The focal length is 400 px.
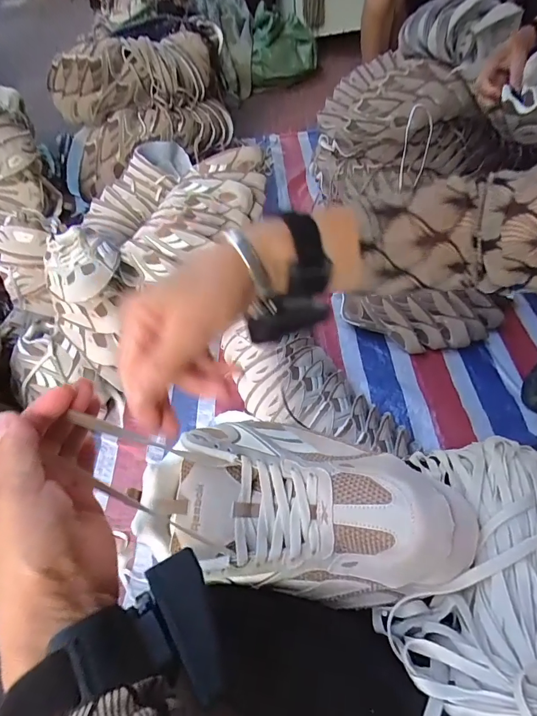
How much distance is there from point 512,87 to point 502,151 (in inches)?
21.30

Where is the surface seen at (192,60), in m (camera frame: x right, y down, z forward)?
(-0.251, -0.984, 1.317)

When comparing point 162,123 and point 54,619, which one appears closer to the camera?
point 54,619

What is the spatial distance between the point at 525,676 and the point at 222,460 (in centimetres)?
23.2

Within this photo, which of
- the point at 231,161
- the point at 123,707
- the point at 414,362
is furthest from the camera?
the point at 231,161

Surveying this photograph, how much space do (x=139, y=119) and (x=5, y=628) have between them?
1359 mm

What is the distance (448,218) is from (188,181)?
879 millimetres

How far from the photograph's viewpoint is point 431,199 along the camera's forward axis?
0.289m

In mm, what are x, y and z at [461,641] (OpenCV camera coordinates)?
(131, 192, 270)

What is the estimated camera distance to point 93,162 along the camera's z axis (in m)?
1.250

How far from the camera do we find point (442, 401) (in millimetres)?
899

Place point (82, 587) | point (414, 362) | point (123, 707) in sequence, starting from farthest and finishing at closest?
1. point (414, 362)
2. point (82, 587)
3. point (123, 707)

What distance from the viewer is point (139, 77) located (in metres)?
1.191

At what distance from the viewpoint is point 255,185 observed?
108.4 cm

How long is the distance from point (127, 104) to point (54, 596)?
1.399 meters

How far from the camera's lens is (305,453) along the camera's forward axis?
1.116ft

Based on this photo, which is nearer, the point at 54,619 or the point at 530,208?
the point at 54,619

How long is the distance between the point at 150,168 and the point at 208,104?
0.474 metres

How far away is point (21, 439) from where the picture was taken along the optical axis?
223 millimetres

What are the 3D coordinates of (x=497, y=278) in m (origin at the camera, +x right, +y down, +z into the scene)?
(0.176, -0.061, 0.307)

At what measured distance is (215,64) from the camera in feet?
4.790

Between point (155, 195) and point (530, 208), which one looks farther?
point (155, 195)

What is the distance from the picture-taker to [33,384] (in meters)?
0.868
